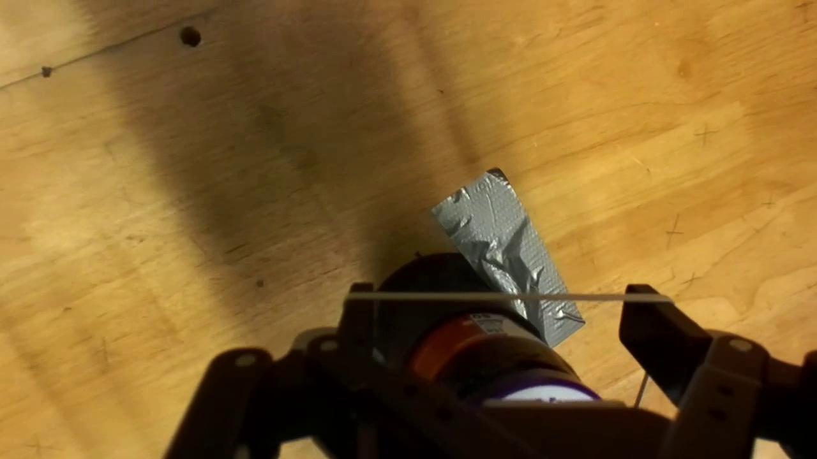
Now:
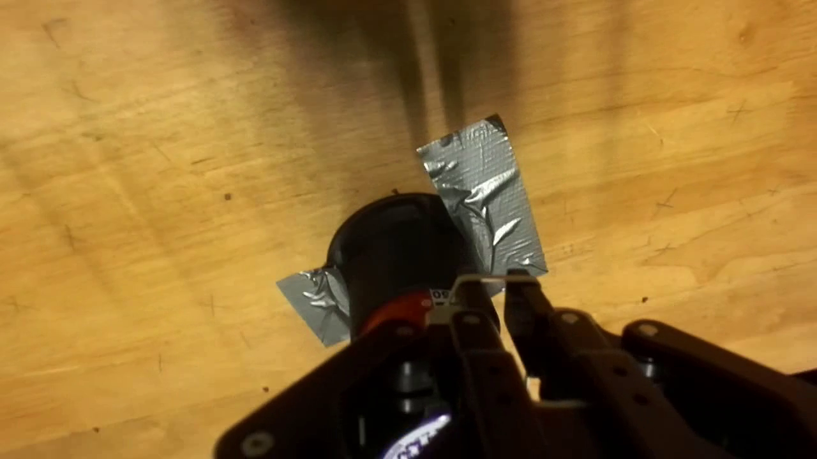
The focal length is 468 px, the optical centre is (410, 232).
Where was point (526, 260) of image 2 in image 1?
[559, 312]
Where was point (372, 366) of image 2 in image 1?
on the gripper
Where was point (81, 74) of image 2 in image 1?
[130, 181]
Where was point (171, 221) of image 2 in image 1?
[205, 318]
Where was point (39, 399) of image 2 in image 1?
out of view
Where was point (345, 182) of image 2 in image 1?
[370, 252]
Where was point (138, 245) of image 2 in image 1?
[171, 350]
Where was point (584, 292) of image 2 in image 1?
hidden
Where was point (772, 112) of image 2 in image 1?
[733, 130]
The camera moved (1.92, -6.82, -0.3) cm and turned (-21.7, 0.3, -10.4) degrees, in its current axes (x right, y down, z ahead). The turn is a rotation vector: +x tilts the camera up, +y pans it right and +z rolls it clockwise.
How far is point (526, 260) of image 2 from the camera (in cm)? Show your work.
Match in image 1: (559, 312)
Lens distortion: small
Without the rotation = (559, 312) rotated by (21.7, -0.3, 10.4) degrees = (555, 159)
Parallax in y = 159 − 260 = -101 px
Pixels from centre = 159 − 232 = -73 px
Depth = (focal length × move down − pixels from centre × move ahead) / parallax = (468 × (-6.82) − (-73) × (-0.3)) / (-101) = (-3191.76 − 21.9) / (-101) = -3213.66 / (-101) = 31.8 cm
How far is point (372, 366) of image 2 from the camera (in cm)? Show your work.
Match in image 1: it moves with the camera, so can't triangulate
Depth ≈ 10.5 cm
